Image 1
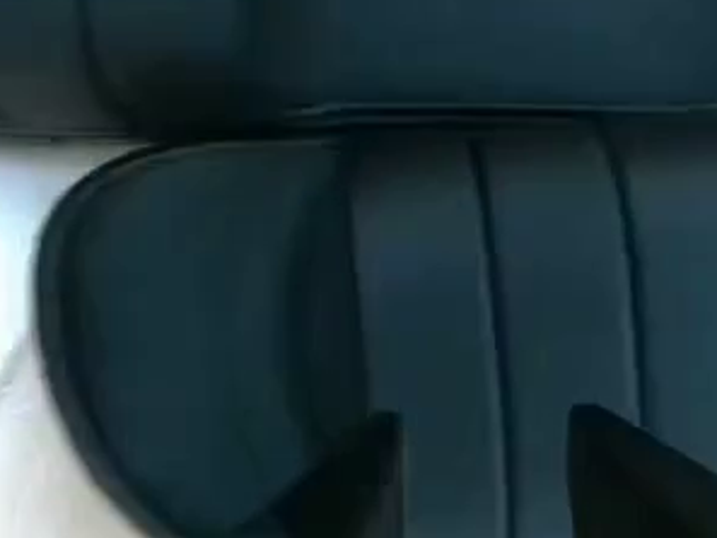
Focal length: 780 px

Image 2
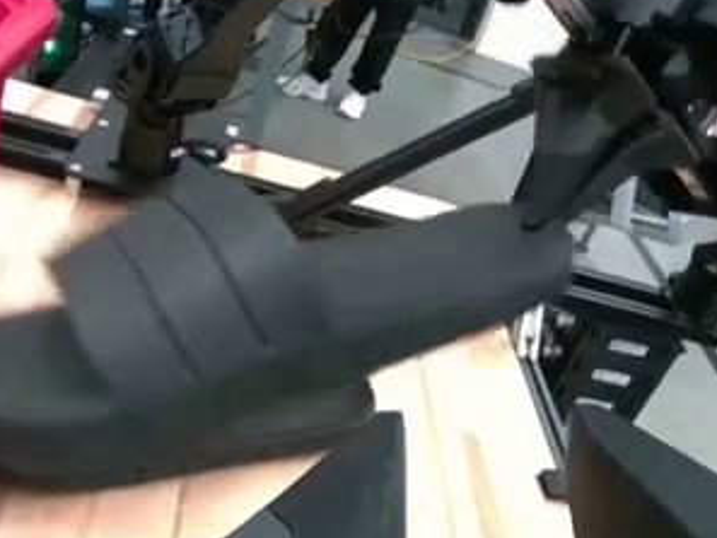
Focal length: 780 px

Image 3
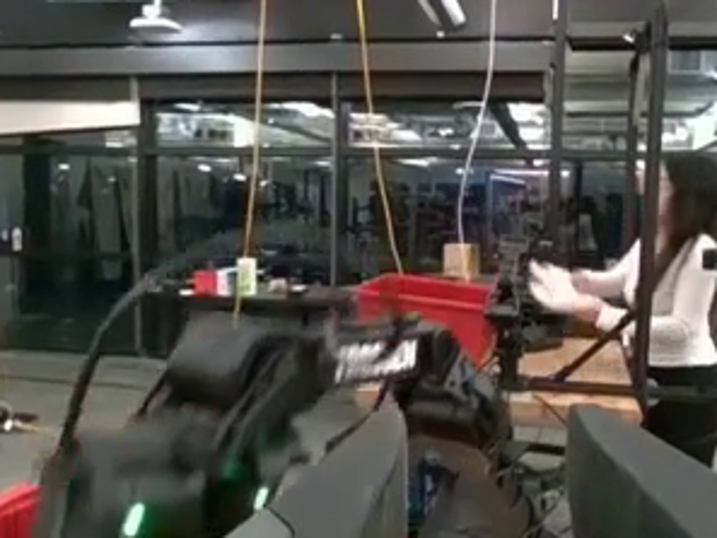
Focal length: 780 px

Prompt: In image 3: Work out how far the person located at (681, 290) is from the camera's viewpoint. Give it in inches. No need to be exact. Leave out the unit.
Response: 86

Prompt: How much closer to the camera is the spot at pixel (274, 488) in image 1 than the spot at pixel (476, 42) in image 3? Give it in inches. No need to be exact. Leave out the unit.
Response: 187

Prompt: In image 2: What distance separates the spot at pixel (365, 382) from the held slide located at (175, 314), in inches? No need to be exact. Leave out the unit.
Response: 10

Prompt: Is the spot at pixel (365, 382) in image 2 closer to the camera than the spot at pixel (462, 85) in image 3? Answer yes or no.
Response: Yes.

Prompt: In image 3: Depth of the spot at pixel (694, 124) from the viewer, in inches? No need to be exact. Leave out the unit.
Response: 188

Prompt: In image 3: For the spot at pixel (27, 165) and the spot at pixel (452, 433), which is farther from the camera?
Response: spot at pixel (27, 165)

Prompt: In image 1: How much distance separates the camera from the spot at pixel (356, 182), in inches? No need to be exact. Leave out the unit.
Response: 6

